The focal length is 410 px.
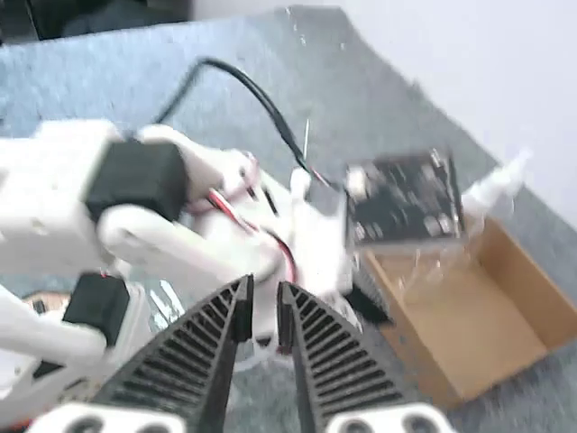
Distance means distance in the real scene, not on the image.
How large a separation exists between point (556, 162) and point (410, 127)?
18.8cm

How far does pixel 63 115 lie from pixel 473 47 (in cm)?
53.2

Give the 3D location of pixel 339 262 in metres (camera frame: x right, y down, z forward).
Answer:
(0.023, 0.025, 0.222)

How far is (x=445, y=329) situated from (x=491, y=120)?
317mm

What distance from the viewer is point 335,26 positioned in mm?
729

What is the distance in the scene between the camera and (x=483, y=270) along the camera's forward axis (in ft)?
1.445

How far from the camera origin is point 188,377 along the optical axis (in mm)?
89

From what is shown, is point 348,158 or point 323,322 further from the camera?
point 348,158

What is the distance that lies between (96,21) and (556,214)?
1104 mm

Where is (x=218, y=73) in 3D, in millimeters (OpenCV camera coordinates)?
(-117, -213, 603)

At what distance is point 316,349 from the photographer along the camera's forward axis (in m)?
0.096

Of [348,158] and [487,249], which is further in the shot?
[348,158]

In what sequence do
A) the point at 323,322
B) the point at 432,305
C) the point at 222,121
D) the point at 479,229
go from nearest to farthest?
the point at 323,322
the point at 479,229
the point at 432,305
the point at 222,121

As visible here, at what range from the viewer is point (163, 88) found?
562 millimetres

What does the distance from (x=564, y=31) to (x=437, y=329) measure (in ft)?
1.165

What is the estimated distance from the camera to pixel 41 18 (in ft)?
3.527

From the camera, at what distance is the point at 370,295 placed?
246mm

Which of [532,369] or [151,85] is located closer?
[532,369]

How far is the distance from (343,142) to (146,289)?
309 millimetres

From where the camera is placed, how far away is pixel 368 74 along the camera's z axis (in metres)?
0.662

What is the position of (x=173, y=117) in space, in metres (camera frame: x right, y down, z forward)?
(-0.160, -0.129, 0.526)

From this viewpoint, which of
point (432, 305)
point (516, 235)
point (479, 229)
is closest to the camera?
point (479, 229)

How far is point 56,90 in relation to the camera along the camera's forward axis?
1.731 feet
